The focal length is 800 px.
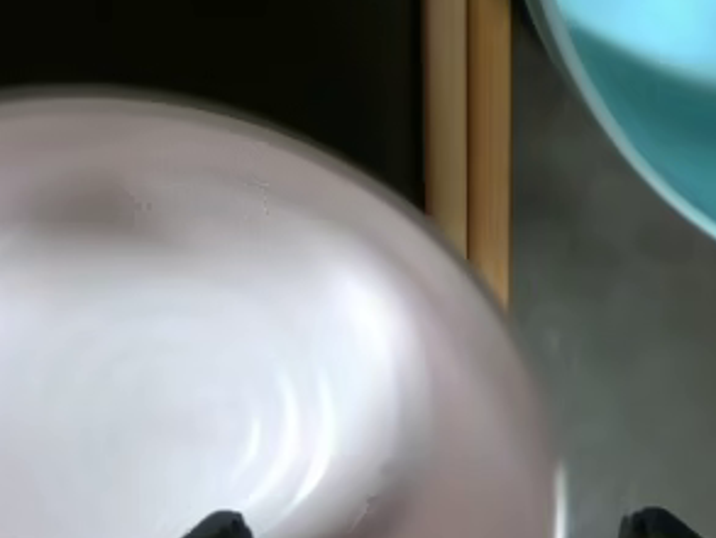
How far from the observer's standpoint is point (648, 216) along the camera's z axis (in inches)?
5.87

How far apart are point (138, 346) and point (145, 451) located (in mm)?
20

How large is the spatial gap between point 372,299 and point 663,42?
0.228 feet

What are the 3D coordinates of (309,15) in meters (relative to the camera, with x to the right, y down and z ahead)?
(-0.008, -0.043, 0.135)

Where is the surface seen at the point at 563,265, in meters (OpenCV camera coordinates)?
(0.040, -0.001, 0.150)

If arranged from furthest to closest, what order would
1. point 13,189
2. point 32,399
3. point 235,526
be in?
point 32,399, point 13,189, point 235,526

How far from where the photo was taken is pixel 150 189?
0.127 metres

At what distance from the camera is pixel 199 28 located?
0.134m

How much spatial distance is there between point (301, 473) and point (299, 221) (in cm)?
5.0

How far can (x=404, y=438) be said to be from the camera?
0.477 feet

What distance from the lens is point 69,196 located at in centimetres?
12.7

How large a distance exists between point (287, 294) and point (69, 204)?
0.124 ft

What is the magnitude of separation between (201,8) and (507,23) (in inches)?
2.02

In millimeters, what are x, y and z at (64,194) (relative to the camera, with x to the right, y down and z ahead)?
(-45, -11, 127)

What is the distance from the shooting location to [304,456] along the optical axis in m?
0.150

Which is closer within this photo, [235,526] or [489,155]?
[235,526]

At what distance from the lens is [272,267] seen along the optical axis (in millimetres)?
138

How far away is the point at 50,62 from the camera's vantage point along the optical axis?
0.440 ft

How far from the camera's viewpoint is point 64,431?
14.6cm

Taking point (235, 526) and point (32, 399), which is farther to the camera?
point (32, 399)

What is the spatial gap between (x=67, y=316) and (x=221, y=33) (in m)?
0.055

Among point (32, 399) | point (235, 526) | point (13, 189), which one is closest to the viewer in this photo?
point (235, 526)

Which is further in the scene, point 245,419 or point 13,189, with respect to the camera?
point 245,419
